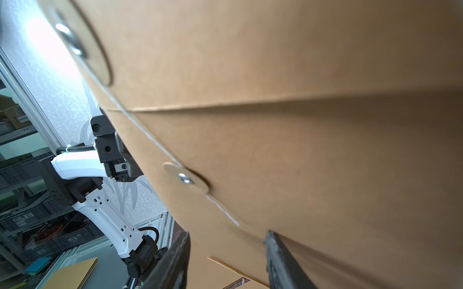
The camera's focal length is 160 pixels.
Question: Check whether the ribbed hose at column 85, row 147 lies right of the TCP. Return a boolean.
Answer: False

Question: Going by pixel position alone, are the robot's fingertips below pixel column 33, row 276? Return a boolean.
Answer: False.

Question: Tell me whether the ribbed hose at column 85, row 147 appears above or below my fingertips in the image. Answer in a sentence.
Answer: The ribbed hose at column 85, row 147 appears above the fingertips in the image.

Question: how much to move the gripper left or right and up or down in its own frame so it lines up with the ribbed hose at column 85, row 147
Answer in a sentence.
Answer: In the gripper's frame, pointing the fingers straight at the ribbed hose at column 85, row 147 calls for a shift of 0.303 metres to the left and 0.072 metres down.

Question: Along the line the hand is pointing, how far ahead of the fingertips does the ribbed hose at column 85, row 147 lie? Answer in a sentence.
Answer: The gripper's remaining advance to be level with the ribbed hose at column 85, row 147 is 0.244 metres.

